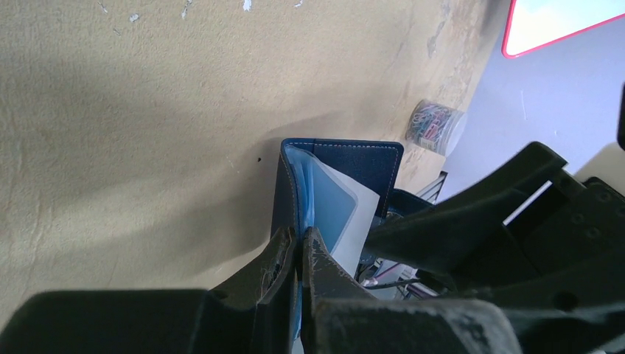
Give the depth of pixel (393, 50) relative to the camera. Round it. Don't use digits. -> Eleven inches.
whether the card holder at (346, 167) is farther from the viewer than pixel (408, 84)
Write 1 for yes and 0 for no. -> 0
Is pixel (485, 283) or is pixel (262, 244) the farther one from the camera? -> Pixel (262, 244).
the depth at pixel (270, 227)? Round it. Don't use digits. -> Ten inches.
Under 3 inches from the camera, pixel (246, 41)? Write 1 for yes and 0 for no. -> 0
